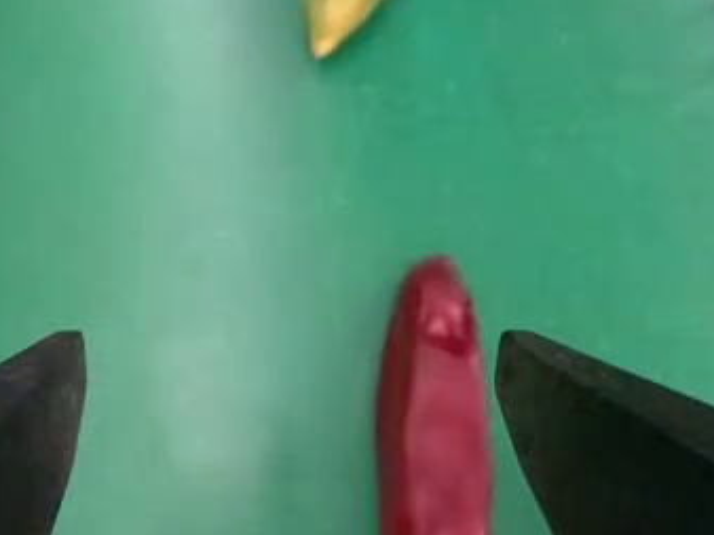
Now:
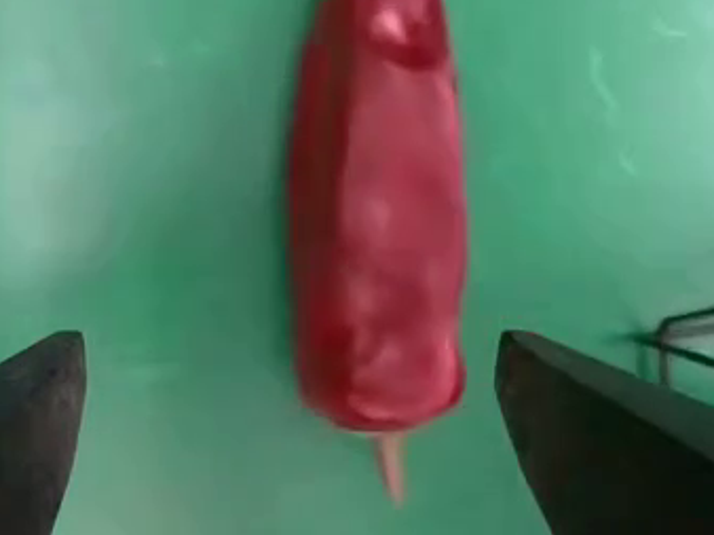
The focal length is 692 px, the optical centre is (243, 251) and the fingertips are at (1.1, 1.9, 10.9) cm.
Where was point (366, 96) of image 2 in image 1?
[424, 372]
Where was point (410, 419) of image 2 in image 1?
out of view
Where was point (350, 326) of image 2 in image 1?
[412, 519]
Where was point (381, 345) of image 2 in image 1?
[435, 534]
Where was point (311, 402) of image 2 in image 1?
out of view
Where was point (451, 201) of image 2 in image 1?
[481, 441]
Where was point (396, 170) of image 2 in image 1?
[444, 421]
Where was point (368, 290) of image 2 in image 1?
[424, 495]
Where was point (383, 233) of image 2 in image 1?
[436, 460]
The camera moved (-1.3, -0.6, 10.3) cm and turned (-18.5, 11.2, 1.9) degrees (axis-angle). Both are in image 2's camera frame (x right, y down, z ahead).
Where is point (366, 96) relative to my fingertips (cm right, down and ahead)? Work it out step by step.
Same point in image 1: (424, 372)
Lens distortion: small
Without the rotation = (424, 372) rotated by (18.5, -11.2, -1.9) degrees = (284, 142)
Disparity in x = 284 − 366 = -82 px
Pixels from centre = 284 − 243 = 41 px
Depth = (focal length × move right − pixels from centre × move ahead) / disparity = (692 × (-1.3) − 41 × 10.3) / (-82) = (-899.6 − 422.3) / (-82) = -1321.9 / (-82) = 16.1 cm
Right of the camera = (x − centre x) × depth / focal length = (366 − 243) × 16.1 / 692 = 2.9 cm
Down from the camera = (y − centre y) × depth / focal length = (96 − 251) × 16.1 / 692 = -3.6 cm
Offset = (right, down, depth) − fingertips = (2.9, -3.6, 16.1) − (1.1, 1.9, 10.9) = (1.8, -5.5, 5.2) cm
Would closing now pinch that exact spot? no
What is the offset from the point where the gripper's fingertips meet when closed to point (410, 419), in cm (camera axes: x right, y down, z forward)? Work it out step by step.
Same point in image 1: out of view, so can't triangulate
Estimated depth ≈ 15.6 cm
Right of the camera = (x − centre x) × depth / focal length = (410 − 243) × 15.6 / 692 = 3.8 cm
Down from the camera = (y − centre y) × depth / focal length = (419 − 251) × 15.6 / 692 = 3.8 cm
Offset = (right, down, depth) − fingertips = (3.8, 3.8, 15.6) − (1.1, 1.9, 10.9) = (2.7, 1.9, 4.7) cm
Would closing now pinch that exact spot? no
